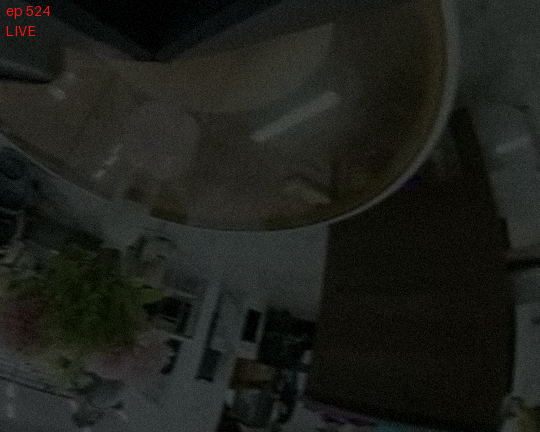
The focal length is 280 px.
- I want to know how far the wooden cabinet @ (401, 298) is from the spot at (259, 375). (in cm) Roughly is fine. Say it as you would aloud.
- Four hundred centimetres.
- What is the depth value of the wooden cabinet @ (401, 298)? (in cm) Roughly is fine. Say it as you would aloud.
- Sixty-seven centimetres.
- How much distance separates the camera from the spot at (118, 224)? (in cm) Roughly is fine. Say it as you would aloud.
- Thirty-three centimetres.
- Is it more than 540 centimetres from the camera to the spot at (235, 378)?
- No.
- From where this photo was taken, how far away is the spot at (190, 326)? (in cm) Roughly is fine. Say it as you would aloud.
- Three hundred twenty-six centimetres.
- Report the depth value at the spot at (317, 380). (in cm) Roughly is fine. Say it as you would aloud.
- Seventy-one centimetres.
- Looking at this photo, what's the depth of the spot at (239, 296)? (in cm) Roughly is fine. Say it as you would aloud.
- Three hundred fifty-nine centimetres.
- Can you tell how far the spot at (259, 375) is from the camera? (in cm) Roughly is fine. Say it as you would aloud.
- Four hundred two centimetres.
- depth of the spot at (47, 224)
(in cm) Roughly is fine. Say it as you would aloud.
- Two hundred thirty-six centimetres.
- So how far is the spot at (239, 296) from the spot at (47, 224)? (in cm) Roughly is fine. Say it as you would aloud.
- Two hundred forty-nine centimetres.
